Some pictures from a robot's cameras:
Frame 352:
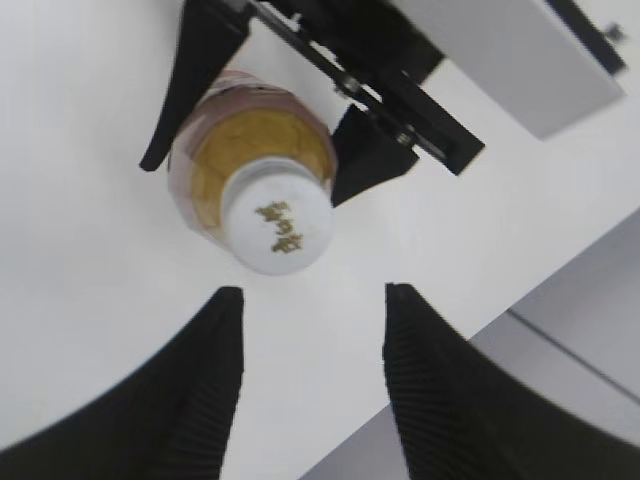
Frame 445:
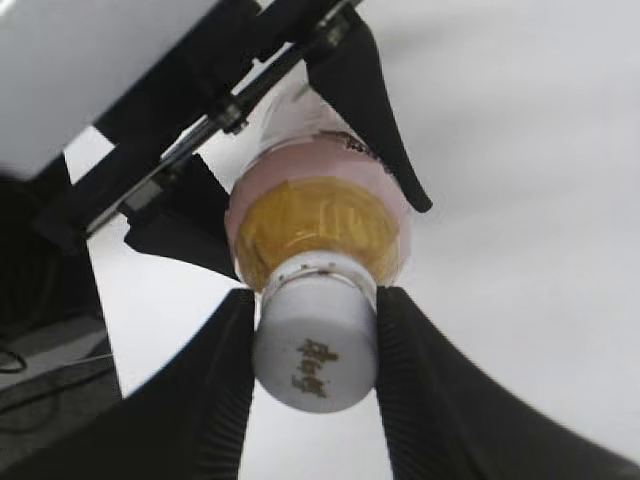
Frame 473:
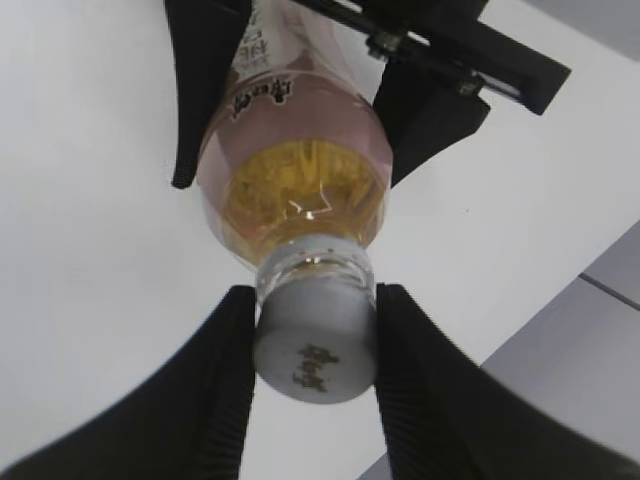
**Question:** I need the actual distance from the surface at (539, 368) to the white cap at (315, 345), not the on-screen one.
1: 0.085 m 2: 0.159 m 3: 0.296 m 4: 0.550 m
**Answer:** 4

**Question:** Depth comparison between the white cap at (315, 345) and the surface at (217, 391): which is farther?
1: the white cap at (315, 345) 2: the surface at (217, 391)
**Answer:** 1

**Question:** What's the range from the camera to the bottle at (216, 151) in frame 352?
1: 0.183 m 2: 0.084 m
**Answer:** 1

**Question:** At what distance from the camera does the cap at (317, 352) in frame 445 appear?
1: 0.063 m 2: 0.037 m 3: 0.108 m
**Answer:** 3

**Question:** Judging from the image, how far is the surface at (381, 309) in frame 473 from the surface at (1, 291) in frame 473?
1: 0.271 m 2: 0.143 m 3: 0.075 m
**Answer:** 1

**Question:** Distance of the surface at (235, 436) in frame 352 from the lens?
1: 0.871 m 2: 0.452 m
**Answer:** 2

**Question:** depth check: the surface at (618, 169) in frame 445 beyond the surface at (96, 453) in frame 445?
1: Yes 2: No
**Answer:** 1

